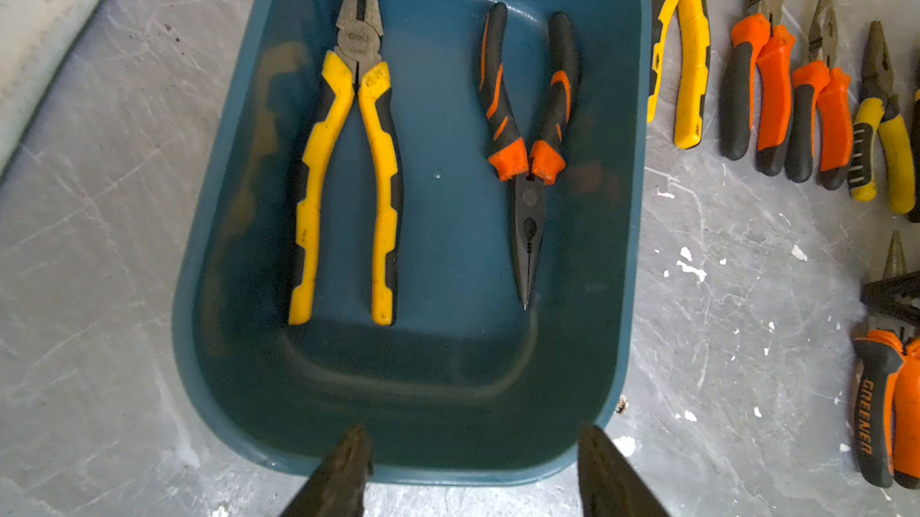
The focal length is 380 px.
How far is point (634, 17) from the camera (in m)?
0.189
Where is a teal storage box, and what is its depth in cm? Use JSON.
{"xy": [471, 387], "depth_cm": 19.6}
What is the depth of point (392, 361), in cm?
19.0
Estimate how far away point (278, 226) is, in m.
0.175
